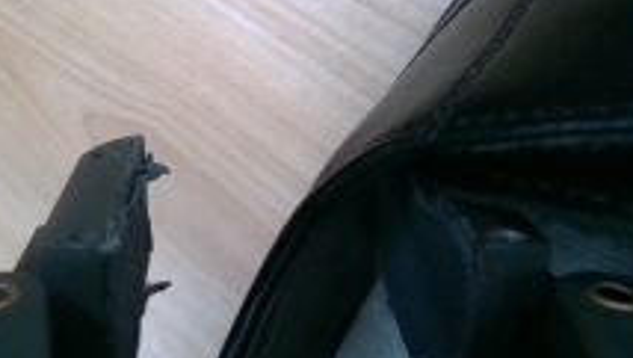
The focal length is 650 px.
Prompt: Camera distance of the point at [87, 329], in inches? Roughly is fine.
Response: About 3 in

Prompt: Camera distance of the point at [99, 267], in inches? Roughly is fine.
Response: About 3 in

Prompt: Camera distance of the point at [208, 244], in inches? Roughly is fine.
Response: About 7 in

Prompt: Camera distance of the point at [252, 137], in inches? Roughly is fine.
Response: About 7 in

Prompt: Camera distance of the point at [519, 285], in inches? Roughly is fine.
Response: About 3 in

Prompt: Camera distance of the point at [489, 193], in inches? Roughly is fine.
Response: About 3 in

